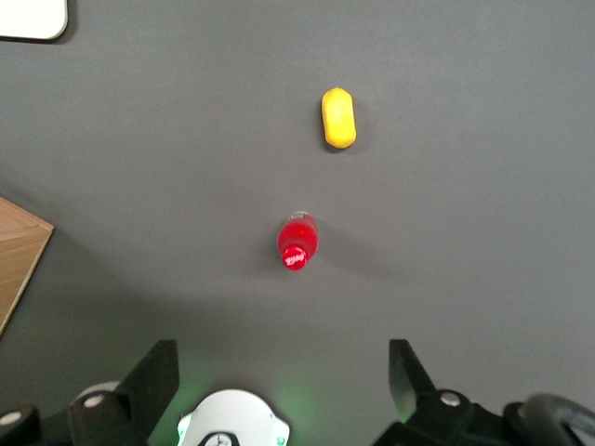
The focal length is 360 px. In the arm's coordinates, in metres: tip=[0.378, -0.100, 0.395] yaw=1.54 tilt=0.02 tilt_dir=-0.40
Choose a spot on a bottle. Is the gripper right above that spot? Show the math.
Bottle: at (298, 242)
Spot straight below the gripper: (295, 239)
Error right in the image: about 0.003 m
Error up in the image: about -0.003 m
Image right, in the arm's axes = (cos(yaw), sin(yaw)) = (cos(1.54), sin(1.54)) = (0.031, 1.000)
Image up, in the arm's axes = (-sin(yaw), cos(yaw)) = (-1.000, 0.031)
Move = error right * image right + error up * image up = 0.003 * (0.031, 1.000) + (-0.003) * (-1.000, 0.031) = (0.003, 0.003) m
New position = tip + move = (0.378, -0.100) + (0.003, 0.003) = (0.381, -0.097) m
Length of the move = sqrt(0.003^2 + 0.003^2) = 0.004 m
Lined up (within 0.02 m)? 0.004 < 0.02, so yes
